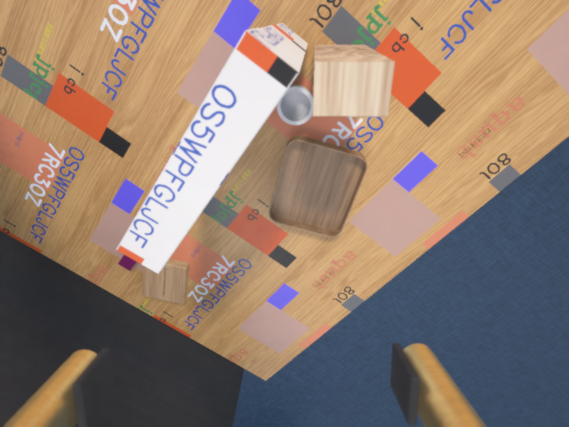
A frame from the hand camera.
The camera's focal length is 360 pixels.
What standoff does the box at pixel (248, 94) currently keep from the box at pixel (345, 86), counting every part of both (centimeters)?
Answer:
0.7 cm
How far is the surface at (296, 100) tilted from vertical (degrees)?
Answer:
90°
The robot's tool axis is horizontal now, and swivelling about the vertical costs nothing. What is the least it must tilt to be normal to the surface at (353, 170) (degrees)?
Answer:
90°
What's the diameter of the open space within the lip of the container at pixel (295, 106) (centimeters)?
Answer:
3.1 cm
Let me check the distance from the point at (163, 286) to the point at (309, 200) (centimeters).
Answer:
25.0 cm
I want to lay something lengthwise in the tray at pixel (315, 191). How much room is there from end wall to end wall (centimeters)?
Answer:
10.7 cm
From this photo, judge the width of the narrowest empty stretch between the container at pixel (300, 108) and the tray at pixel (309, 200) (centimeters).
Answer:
1.7 cm
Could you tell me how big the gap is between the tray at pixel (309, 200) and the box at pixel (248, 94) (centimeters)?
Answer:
4.4 cm
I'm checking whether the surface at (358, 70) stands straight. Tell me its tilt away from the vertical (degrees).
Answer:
90°
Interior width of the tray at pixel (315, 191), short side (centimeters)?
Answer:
9.2 cm
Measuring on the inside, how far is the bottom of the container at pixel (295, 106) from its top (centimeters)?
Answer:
1.6 cm
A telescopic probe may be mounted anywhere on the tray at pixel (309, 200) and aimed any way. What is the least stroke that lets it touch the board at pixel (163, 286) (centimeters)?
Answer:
14.7 cm
